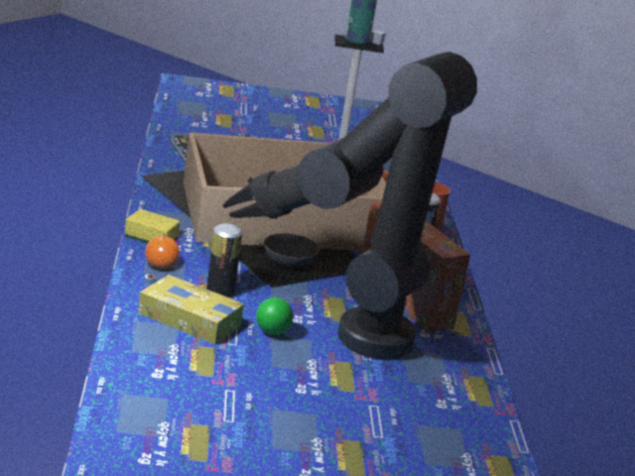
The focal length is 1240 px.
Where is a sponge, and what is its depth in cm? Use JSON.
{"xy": [150, 226], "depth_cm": 244.5}
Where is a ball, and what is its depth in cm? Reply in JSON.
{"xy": [275, 316], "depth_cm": 216.7}
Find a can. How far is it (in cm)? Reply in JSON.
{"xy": [224, 260], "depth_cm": 226.1}
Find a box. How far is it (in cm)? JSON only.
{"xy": [190, 308], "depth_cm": 215.6}
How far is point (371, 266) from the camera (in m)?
2.132
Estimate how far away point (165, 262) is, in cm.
234.1
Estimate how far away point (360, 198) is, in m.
2.524
